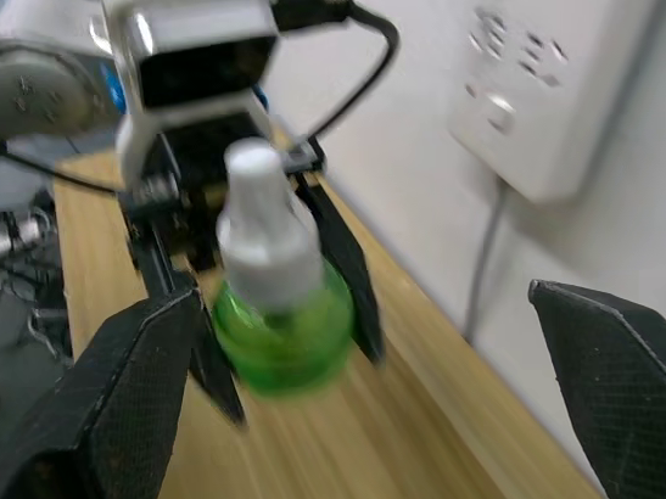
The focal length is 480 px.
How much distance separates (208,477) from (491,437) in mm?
191

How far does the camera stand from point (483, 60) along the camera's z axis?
238mm

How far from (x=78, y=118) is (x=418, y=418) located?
0.924 ft

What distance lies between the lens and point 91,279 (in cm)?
45.0

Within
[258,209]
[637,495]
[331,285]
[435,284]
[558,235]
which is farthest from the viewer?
[435,284]

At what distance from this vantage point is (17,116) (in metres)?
0.231

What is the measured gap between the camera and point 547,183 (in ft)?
0.753

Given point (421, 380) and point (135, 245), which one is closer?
point (135, 245)

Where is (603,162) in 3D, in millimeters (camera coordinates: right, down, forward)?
(128, -41, 225)

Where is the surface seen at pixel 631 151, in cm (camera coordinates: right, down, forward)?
(13.3, -4.4, 21.1)

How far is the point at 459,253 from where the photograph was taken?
369mm

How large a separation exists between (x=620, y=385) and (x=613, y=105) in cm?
16.9

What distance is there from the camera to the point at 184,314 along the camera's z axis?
9.2 centimetres

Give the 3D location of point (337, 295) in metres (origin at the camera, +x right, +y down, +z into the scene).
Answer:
(0.002, 0.015, 0.150)

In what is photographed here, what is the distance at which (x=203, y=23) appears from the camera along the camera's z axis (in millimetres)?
123

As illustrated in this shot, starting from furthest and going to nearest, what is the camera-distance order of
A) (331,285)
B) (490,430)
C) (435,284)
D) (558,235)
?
(435,284) > (490,430) > (558,235) > (331,285)

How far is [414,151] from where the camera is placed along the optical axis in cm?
37.7

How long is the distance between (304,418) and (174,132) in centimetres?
23.4

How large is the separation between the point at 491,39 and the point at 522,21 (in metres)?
0.022

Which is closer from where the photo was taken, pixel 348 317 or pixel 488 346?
pixel 348 317

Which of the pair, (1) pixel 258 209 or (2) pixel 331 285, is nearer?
(1) pixel 258 209

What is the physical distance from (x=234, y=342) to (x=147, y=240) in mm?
58

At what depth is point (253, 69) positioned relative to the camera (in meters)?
0.150
